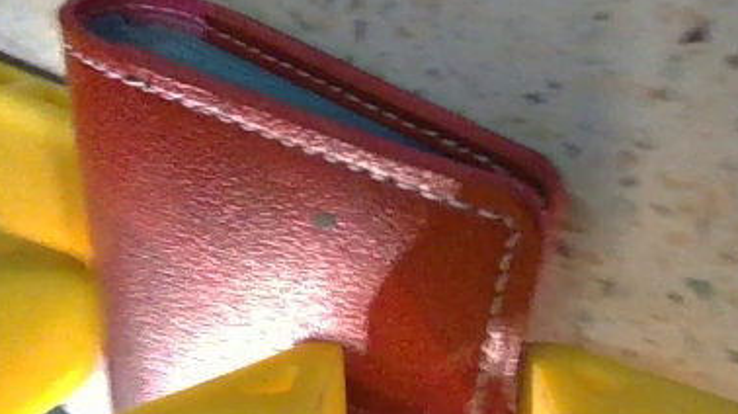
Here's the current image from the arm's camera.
To point right at the red cover located at 262,225, I need to shift 2.0 centimetres left and 1.7 centimetres up.
The forward distance from the fingertips along the gripper's pointing direction to the red cover located at 262,225 is 0.9 centimetres.
